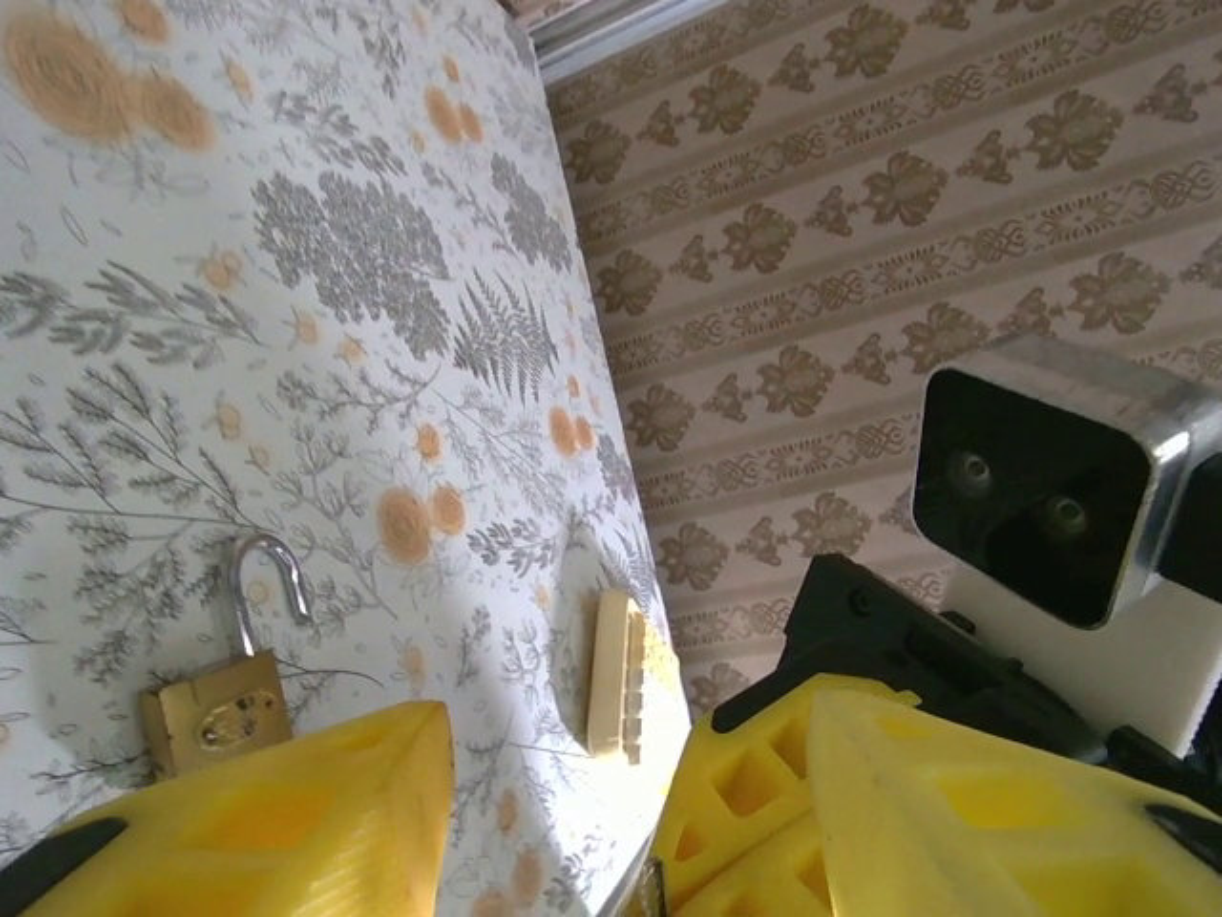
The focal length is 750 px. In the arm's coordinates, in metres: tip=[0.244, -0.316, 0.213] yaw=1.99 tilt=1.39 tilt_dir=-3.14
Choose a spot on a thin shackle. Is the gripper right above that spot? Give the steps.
Thin shackle: at (268, 574)
Spot straight below the gripper: left of the image
Offset right in the image ≈ 0.086 m
Offset up in the image ≈ 0.114 m
Image right, in the arm's axes = (cos(yaw), sin(yaw)) = (cos(1.99), sin(1.99)) = (-0.407, 0.913)
Image up, in the arm's axes = (-sin(yaw), cos(yaw)) = (-0.913, -0.407)
Move = offset right × image right + offset up × image up = 0.086 × (-0.407, 0.913) + 0.114 × (-0.913, -0.407) = (-0.139, 0.032) m
New position = tip + move = (0.244, -0.316) + (-0.139, 0.032) = (0.105, -0.284) m
Length of the move = √((-0.139)² + 0.032²) = 0.143 m
Lined up (within 0.02 m)? 0.143 ≥ 0.02, so no
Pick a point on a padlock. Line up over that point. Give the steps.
Padlock: at (214, 703)
Spot straight below the gripper: left of the image
Offset right in the image ≈ 0.071 m
Offset up in the image ≈ 0.055 m
Image right, in the arm's axes = (cos(yaw), sin(yaw)) = (cos(1.99), sin(1.99)) = (-0.407, 0.913)
Image up, in the arm's axes = (-sin(yaw), cos(yaw)) = (-0.913, -0.407)
Move = offset right × image right + offset up × image up = 0.071 × (-0.407, 0.913) + 0.055 × (-0.913, -0.407) = (-0.079, 0.042) m
New position = tip + move = (0.244, -0.316) + (-0.079, 0.042) = (0.165, -0.274) m
Length of the move = √((-0.079)² + 0.042²) = 0.089 m
Lined up before moving (within 0.02 m)? 0.089 ≥ 0.02, so no
